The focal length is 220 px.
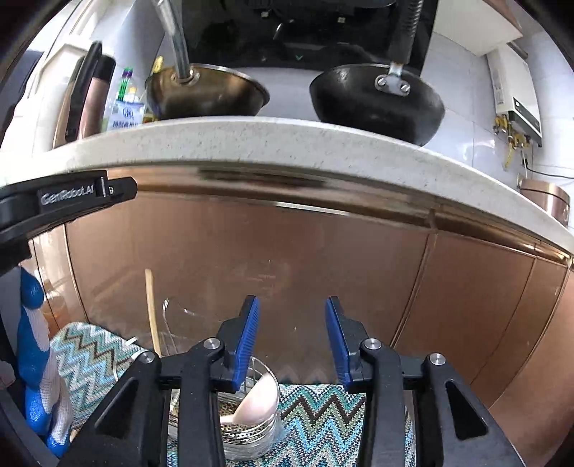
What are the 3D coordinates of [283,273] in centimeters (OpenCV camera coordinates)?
(-1.0, 3.3, 25.6)

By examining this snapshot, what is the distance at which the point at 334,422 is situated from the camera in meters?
0.198

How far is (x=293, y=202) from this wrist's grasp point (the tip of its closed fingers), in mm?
130

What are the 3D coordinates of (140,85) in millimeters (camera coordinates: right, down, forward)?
(-476, -500, 432)

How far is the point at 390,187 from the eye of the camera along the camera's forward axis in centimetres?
22.2

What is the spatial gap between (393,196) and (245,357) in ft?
0.722

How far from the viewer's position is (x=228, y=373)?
0.062m

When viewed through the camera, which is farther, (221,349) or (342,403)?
(342,403)

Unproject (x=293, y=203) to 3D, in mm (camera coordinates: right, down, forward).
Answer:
(2, -43, 232)

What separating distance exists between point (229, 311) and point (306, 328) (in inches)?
4.10

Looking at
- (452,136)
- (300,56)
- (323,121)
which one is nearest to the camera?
(323,121)

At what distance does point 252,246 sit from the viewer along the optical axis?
0.812 feet

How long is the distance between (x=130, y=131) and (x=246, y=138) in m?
0.168

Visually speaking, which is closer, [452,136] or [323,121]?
[323,121]

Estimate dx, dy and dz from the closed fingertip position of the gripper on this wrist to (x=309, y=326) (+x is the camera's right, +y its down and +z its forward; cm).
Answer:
(2.2, 7.1, 14.9)

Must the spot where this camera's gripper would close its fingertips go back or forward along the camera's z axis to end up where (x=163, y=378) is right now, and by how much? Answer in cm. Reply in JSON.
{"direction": "back", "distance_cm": 7.2}

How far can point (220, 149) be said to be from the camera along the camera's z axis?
212 mm

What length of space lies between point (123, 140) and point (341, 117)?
403 mm

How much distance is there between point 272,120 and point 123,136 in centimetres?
20.5

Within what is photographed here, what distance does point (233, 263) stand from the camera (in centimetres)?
25.5

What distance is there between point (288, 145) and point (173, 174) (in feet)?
0.450

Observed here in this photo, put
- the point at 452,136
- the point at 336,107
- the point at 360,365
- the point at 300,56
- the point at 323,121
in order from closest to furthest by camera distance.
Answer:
the point at 360,365
the point at 336,107
the point at 323,121
the point at 300,56
the point at 452,136

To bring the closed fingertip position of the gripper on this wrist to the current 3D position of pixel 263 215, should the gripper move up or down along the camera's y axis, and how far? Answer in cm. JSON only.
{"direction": "up", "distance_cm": 6.8}

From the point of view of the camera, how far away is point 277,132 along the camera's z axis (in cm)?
20.5

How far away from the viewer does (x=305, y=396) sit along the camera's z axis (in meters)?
0.237

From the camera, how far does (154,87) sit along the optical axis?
0.342 m

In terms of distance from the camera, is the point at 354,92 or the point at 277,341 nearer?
the point at 277,341
